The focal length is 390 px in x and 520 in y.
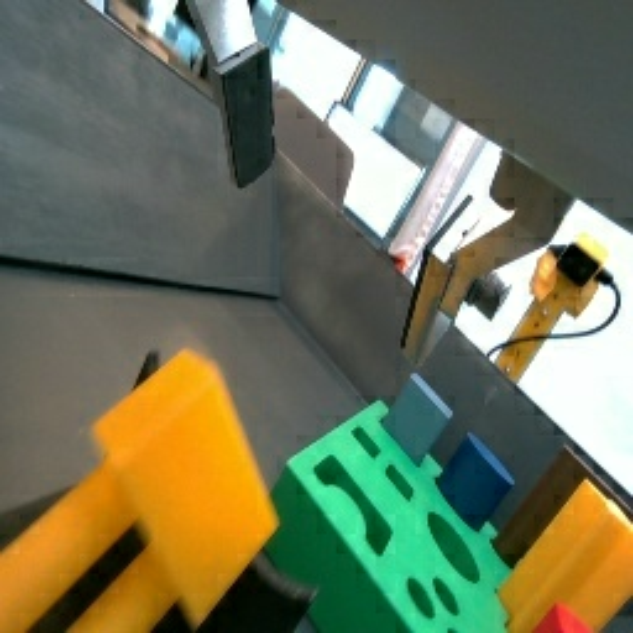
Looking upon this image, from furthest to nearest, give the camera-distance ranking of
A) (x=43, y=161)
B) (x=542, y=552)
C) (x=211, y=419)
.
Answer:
1. (x=43, y=161)
2. (x=542, y=552)
3. (x=211, y=419)

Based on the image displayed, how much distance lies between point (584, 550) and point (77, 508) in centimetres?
31.1

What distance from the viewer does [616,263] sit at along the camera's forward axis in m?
2.085

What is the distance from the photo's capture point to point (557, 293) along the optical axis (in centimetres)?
54.8

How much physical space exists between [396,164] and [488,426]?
2.542 metres

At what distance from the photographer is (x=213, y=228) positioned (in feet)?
1.676

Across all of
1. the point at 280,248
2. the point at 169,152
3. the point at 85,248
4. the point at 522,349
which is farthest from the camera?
the point at 280,248

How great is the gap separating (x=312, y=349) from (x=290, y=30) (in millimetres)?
3766

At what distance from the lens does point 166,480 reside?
12.7cm

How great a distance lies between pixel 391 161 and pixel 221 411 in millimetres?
2939

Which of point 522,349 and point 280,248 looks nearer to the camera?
point 522,349

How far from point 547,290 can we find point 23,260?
0.623 m

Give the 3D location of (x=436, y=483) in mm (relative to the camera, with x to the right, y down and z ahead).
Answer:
(130, 128, 392)

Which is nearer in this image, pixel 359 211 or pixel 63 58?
pixel 63 58

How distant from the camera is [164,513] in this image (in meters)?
0.127

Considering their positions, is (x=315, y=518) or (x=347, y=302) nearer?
(x=315, y=518)

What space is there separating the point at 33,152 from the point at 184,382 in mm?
282

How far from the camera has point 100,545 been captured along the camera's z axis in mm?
119

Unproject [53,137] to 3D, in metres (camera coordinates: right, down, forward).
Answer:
(-0.222, -0.117, 0.331)

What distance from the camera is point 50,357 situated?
26.2 cm

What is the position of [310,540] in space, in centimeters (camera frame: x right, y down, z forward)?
(0.1, 10.9, 25.0)

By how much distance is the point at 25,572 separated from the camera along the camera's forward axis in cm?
10.9

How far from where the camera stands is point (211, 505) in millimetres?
138
